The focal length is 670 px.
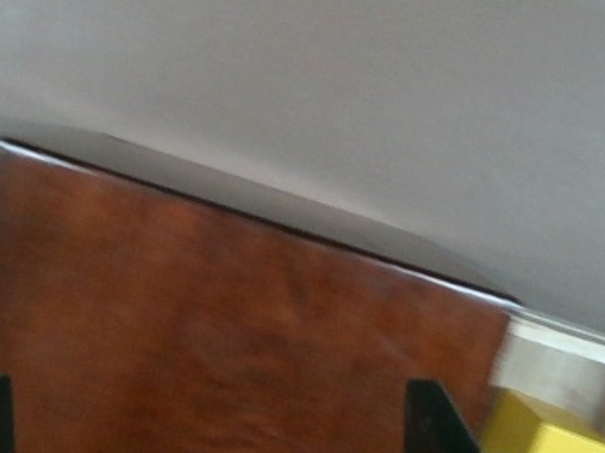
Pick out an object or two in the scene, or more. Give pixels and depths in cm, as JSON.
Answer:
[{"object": "block", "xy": [548, 452], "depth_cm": 38.8}]

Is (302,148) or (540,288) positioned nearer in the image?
(302,148)

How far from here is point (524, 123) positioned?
531 millimetres

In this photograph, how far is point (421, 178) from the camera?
1.740 feet

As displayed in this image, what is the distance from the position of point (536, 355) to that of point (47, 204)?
0.305 meters

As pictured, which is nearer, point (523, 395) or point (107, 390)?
point (107, 390)

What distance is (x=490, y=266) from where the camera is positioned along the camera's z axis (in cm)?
54.6

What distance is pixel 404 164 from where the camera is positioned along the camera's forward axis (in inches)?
20.77

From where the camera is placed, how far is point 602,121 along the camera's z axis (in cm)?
53.7

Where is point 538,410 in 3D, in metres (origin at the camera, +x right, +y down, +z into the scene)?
(0.135, 0.105, 0.407)

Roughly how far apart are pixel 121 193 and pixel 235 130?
219 millimetres

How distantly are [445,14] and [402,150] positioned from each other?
0.362ft

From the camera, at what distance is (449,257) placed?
542 millimetres

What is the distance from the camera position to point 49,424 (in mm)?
316

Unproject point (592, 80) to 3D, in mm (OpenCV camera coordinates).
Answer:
(226, -116, 531)

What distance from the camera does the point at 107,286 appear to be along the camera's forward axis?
1.013 ft

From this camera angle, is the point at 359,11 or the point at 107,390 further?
the point at 359,11

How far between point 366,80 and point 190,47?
0.454 ft
